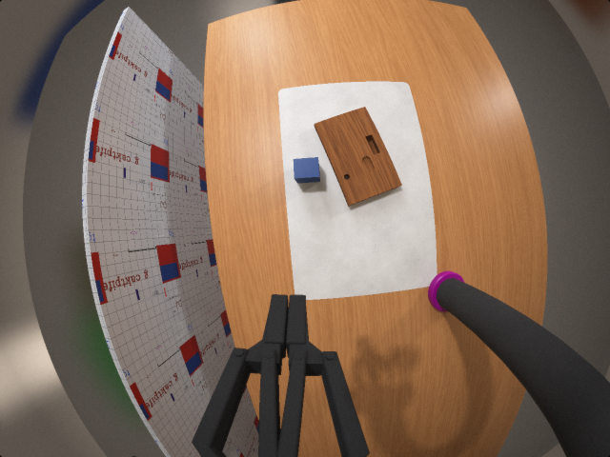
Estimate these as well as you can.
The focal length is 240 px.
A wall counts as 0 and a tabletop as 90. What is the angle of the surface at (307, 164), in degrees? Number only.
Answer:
90
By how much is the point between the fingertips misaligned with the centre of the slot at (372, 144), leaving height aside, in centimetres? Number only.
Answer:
24.6
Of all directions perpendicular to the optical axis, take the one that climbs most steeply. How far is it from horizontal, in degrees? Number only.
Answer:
5
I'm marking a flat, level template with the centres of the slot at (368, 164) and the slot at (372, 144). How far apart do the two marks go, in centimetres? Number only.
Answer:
4.4
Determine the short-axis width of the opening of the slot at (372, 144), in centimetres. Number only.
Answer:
1.5
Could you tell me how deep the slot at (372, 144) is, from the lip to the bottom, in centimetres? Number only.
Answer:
1.8
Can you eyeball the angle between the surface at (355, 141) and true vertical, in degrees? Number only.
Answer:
90
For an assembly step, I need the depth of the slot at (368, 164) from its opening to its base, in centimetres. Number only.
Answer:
0.5
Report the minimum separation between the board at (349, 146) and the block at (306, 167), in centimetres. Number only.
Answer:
2.2
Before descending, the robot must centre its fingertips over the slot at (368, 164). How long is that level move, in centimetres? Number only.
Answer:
20.4
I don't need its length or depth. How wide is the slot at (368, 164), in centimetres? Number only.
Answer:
1.8
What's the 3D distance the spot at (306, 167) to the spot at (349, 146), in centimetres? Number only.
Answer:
10.3
